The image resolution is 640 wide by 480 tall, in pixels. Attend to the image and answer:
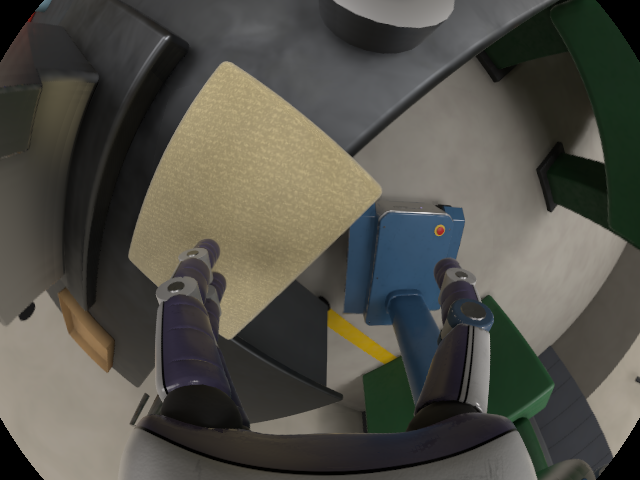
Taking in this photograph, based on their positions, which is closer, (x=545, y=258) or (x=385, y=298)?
(x=385, y=298)

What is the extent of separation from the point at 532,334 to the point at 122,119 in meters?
3.111

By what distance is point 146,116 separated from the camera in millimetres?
153

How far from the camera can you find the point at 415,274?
85.3 centimetres

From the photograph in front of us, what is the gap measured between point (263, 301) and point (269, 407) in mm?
798

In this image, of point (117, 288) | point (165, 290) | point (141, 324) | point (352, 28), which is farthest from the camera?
point (141, 324)

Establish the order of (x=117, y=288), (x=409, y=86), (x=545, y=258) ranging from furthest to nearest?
(x=545, y=258) → (x=117, y=288) → (x=409, y=86)

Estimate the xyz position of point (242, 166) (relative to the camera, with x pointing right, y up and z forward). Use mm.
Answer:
(-62, 59, 163)

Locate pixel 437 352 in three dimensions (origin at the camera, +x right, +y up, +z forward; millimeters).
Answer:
(41, -39, 62)

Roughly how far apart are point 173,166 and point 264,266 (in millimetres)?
128

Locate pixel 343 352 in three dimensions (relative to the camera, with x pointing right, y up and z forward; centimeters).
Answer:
(17.1, -82.0, 145.8)

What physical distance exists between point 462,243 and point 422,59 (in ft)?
3.949

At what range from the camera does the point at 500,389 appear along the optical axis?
70.3cm

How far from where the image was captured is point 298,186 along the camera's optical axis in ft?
0.553

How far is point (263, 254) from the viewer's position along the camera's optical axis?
0.195 m

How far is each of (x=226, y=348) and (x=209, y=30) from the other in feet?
2.217

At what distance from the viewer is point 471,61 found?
665 millimetres

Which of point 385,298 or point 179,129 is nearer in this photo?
point 179,129

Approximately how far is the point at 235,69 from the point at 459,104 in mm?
1119

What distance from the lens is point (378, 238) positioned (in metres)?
0.800

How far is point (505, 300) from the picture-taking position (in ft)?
4.105

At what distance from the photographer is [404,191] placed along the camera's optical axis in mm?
982

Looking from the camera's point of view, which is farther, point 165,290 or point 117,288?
point 117,288
